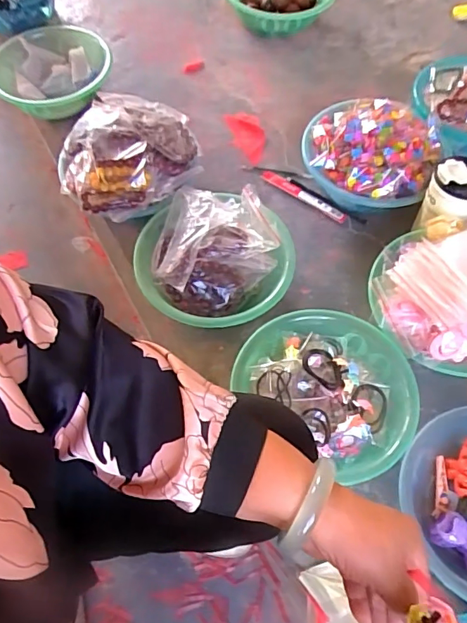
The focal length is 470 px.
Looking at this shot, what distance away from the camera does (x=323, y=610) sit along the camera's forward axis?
1.698 feet

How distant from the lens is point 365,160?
2.642ft

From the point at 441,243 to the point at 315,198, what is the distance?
0.270 metres

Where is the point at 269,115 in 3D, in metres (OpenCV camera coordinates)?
(0.070, -0.390, 1.024)

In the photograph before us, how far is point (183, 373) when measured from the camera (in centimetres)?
33.9

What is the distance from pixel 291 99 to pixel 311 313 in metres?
0.543

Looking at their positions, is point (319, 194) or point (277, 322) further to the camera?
point (319, 194)

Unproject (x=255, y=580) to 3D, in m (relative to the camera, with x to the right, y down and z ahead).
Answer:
(0.036, 0.428, 0.706)

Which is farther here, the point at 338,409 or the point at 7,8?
the point at 7,8

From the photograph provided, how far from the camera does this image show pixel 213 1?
49.51 inches

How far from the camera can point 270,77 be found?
1106 millimetres

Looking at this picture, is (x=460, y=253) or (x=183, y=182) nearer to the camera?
(x=460, y=253)

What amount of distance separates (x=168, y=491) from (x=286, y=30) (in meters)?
1.099

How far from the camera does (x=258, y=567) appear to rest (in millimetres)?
716

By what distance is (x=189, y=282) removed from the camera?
0.724 metres

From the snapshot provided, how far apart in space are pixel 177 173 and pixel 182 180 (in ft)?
0.045

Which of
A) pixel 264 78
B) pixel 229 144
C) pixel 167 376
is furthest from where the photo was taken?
pixel 264 78

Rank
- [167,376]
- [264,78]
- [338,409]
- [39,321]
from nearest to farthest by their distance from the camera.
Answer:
[39,321], [167,376], [338,409], [264,78]

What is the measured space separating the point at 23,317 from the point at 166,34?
1180mm

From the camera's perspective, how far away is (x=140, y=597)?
0.690 meters

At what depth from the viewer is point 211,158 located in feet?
3.174

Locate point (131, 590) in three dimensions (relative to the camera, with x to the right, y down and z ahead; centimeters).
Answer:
(-16.3, 44.6, 69.5)

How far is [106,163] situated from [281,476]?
61.4cm
